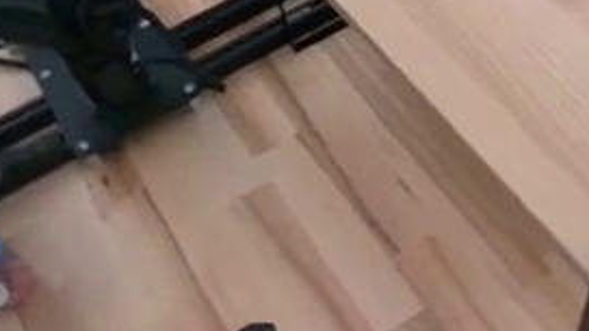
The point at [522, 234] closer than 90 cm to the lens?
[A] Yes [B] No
A
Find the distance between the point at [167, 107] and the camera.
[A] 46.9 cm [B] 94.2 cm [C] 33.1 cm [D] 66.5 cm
D
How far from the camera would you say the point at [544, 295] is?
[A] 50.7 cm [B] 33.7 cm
A
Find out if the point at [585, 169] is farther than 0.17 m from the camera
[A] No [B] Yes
B
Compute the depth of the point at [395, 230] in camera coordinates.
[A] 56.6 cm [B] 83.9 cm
A
